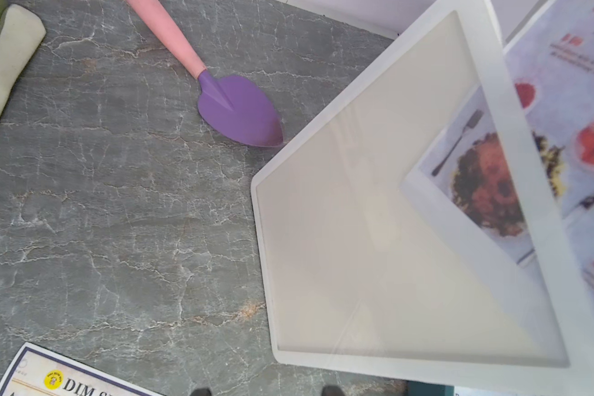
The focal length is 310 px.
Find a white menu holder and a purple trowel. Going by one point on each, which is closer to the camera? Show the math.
White menu holder: pixel (379, 303), depth: about 18.1 cm
Purple trowel: pixel (236, 108), depth: about 33.2 cm
Comparison: 18.1 < 33.2
Answer: white menu holder
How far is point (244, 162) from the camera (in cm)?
32.7
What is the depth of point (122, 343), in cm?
26.1
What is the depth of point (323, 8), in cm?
41.3
